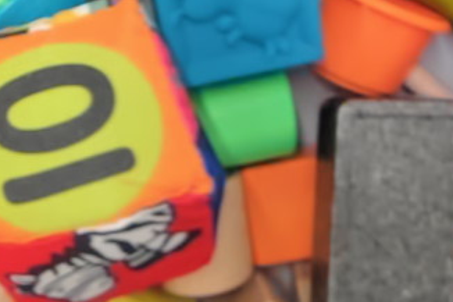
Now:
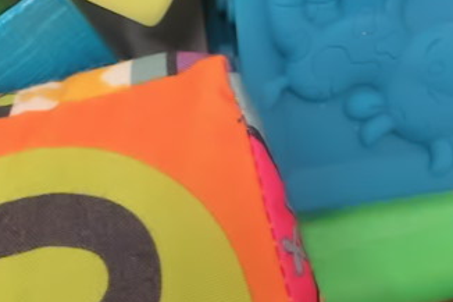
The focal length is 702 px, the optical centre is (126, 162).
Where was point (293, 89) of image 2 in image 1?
[186, 16]
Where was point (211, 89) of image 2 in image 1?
[130, 11]
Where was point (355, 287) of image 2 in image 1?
[240, 136]
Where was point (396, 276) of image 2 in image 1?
[263, 128]
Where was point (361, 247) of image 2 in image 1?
[241, 111]
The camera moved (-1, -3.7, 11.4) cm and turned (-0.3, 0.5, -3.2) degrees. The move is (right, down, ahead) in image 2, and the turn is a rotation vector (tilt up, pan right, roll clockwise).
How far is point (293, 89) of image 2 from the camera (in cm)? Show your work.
In image 1: (186, 16)
Lens distortion: small
With the camera's turn undone = (186, 16) rotated by (0.3, -0.5, 3.2) degrees = (188, 16)
Disparity in x = 188 − 293 = -105 px
Pixels from centre = 188 − 126 = 62 px
Depth = (focal length × move right − pixels from centre × move ahead) ÷ disparity = (702 × (-1) − 62 × 11.4) ÷ (-105) = (-702 − 706.8) ÷ (-105) = -1408.8 ÷ (-105) = 13.4 cm
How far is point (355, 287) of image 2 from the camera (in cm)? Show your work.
In image 1: (240, 136)
Lens distortion: small
With the camera's turn undone = (240, 136) rotated by (0.3, -0.5, 3.2) degrees = (235, 139)
Disparity in y = 139 − 287 = -148 px
Pixels from centre = 139 − 162 = -23 px
Depth = (focal length × move down − pixels from centre × move ahead) ÷ disparity = (702 × (-3.7) − (-23) × 11.4) ÷ (-148) = (-2597.4 − (-262.2)) ÷ (-148) = -2335.2 ÷ (-148) = 15.8 cm
